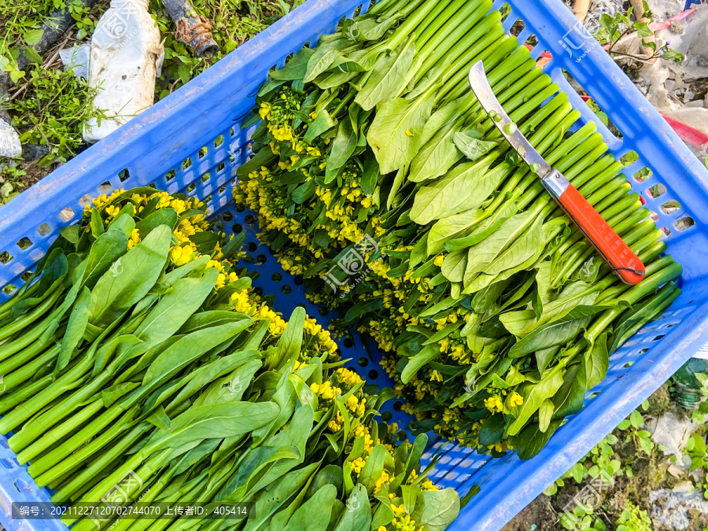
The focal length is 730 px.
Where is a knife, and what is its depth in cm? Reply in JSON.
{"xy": [560, 188], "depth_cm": 55.9}
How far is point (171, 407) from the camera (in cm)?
51.3
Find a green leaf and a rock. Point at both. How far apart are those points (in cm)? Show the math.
Green leaf: at (212, 422), depth ≈ 49.4 cm
Rock: at (670, 433), depth ≈ 81.6 cm
Offset in the image plane ≈ 45.6 cm
Depth offset = 81.6 − 49.4 = 32.2 cm
Distance = √(offset in the image plane² + depth offset²) = √(45.6² + 32.2²) = 55.8 cm
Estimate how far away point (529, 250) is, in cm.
55.5
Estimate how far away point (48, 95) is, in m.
0.728
